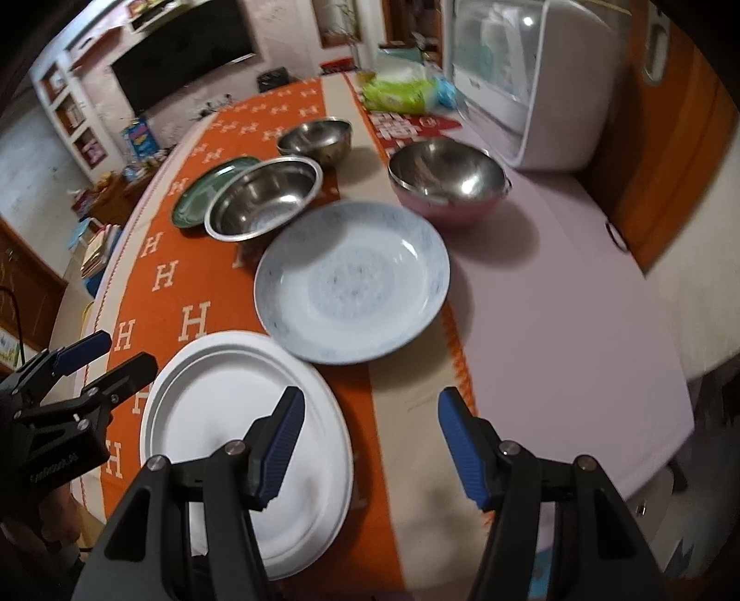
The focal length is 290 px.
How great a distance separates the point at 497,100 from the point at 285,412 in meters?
0.412

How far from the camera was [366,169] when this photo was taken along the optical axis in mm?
359

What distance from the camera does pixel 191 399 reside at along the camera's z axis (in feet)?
0.754

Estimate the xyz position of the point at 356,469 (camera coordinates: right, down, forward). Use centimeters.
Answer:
(-1.1, 11.6, 19.5)

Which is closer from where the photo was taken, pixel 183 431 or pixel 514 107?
pixel 183 431

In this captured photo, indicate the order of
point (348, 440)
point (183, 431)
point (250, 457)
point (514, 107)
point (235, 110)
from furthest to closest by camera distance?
1. point (235, 110)
2. point (514, 107)
3. point (183, 431)
4. point (348, 440)
5. point (250, 457)

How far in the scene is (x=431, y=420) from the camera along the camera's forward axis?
20.6cm

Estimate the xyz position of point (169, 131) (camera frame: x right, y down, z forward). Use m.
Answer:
(-1.662, -1.533, 1.483)

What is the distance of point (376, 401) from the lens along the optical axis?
21.9 cm

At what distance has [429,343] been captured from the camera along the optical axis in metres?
0.235

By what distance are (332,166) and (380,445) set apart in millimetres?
361

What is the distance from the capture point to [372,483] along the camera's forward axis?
189 millimetres

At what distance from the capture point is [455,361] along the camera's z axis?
22.5 centimetres

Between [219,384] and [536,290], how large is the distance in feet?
1.048

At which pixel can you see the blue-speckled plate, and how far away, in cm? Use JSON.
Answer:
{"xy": [352, 283], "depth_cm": 26.5}

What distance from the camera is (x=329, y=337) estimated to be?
0.240 meters

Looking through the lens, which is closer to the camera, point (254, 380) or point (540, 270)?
point (254, 380)

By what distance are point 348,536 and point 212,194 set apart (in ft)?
1.648
